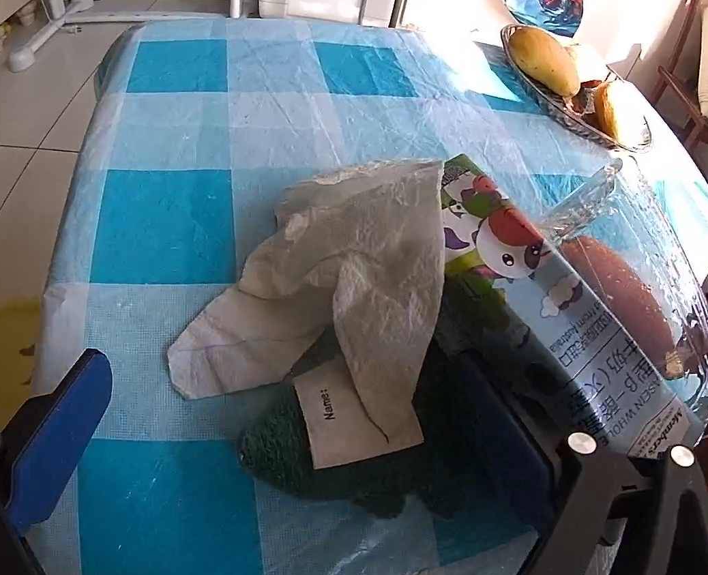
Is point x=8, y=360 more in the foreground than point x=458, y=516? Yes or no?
No
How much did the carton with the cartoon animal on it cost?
Can't tell from the photo
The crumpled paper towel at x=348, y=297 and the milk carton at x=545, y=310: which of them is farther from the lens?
The crumpled paper towel
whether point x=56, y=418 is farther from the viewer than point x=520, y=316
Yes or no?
No
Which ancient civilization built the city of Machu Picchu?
Machu Picchu was built by the Inca, in the 15th century.
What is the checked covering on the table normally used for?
Protecting and decorating a table
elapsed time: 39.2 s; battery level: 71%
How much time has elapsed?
The elapsed time is 39.2 s.
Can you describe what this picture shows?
A gripper reaches over a table with a blue and white checked cover, where a crumpled pale tissue lies on a dark green fuzzy item beside a cartoon-printed carton, a clear plastic package and a basket of yellow fruit.
